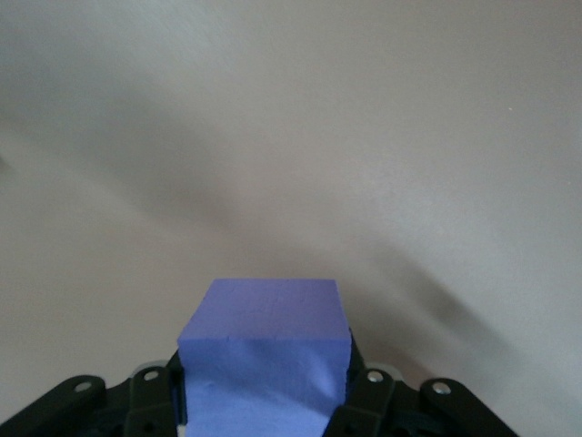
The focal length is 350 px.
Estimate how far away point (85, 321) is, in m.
0.360
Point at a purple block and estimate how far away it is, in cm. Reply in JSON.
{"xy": [265, 343], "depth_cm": 10.9}
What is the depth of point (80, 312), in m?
0.357
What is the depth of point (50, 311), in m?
0.355
